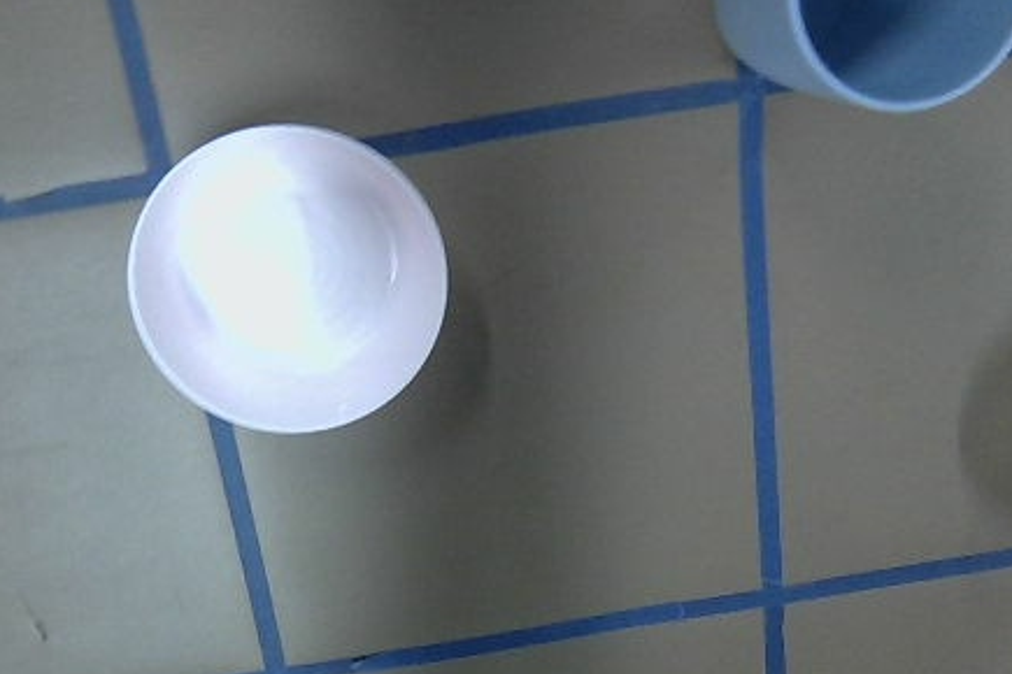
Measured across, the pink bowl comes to 4.8 in.
